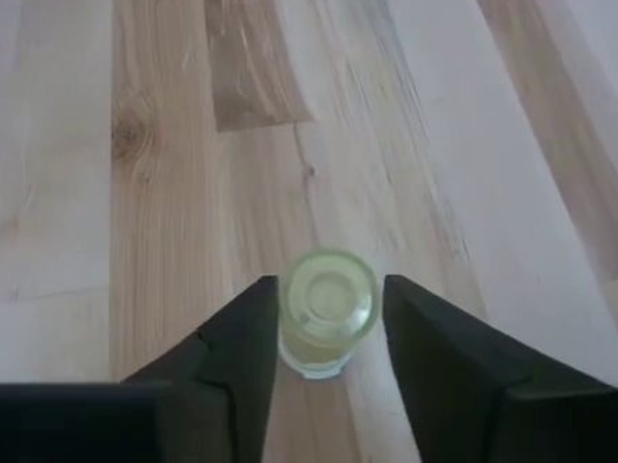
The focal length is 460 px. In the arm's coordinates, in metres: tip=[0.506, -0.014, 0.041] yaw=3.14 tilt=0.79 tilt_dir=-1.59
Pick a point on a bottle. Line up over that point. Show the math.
Bottle: at (325, 311)
Going straight down, the gripper lands at: (332, 291)
Gap right in the image ~ -0.003 m
Gap up in the image ~ -0.006 m
Image right, in the arm's axes = (cos(yaw), sin(yaw)) = (cos(3.14), sin(3.14)) = (-1.000, 0.002)
Image up, in the arm's axes = (-sin(yaw), cos(yaw)) = (-0.002, -1.000)
Move = gap right * image right + gap up * image up = -0.003 * (-1.000, 0.002) + (-0.006) * (-0.002, -1.000) = (0.003, 0.006) m
Target = tip + move = (0.506, -0.014) + (0.003, 0.006) = (0.509, -0.008) m
Length of the move = sqrt(0.003**2 + 0.006**2) = 0.007 m
Lined up already (within 0.02 m)? 0.007 < 0.02, so yes
